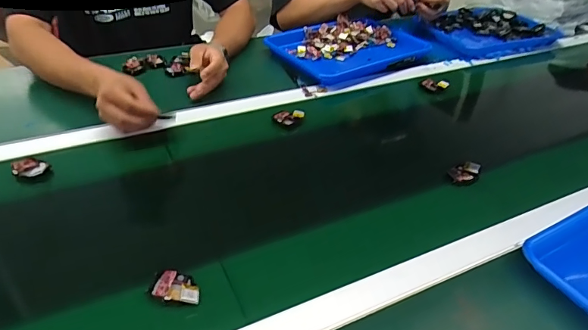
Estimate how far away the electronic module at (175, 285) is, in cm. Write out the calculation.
Edge pixels: (150, 289), (199, 295)
Real size: about 5.4 cm
Size in the image = sqrt((199 - 150)^2 + (295 - 289)^2) = 49 px
Focal length: about 430 px
Depth = focal length * real size / size in the image = 430 * 5.4 / 49 = 47.4 cm
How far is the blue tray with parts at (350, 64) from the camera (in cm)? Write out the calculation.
Edge pixels: (263, 40), (432, 48)
Real size: about 39.2 cm
Size in the image = sqrt((432 - 263)^2 + (48 - 40)^2) = 169 px
Depth = focal length * real size / size in the image = 430 * 39.2 / 169 = 99.7 cm
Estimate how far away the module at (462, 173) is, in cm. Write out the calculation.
Edge pixels: (448, 176), (481, 165)
Real size: about 5.3 cm
Size in the image = sqrt((481 - 448)^2 + (176 - 165)^2) = 35 px
Depth = focal length * real size / size in the image = 430 * 5.3 / 35 = 65.1 cm
